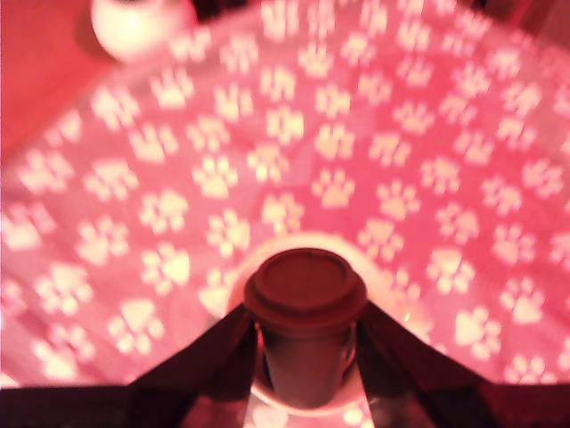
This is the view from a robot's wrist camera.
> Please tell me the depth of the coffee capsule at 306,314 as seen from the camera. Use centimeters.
About 9.8 centimeters.
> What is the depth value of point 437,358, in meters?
About 0.085 meters.
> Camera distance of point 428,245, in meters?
About 0.291 meters.
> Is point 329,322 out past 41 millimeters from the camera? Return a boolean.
True
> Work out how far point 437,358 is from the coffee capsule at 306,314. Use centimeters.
About 3.0 centimeters.
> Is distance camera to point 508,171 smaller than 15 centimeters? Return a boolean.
False
